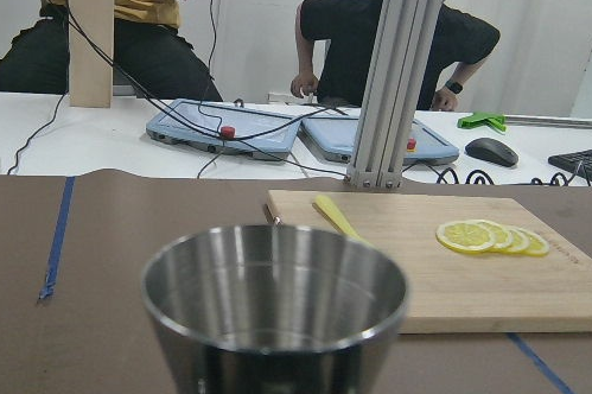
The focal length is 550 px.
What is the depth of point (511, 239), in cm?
58.8
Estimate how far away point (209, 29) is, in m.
2.56
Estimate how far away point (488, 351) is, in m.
0.46
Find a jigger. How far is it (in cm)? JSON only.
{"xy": [277, 319], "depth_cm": 18.9}
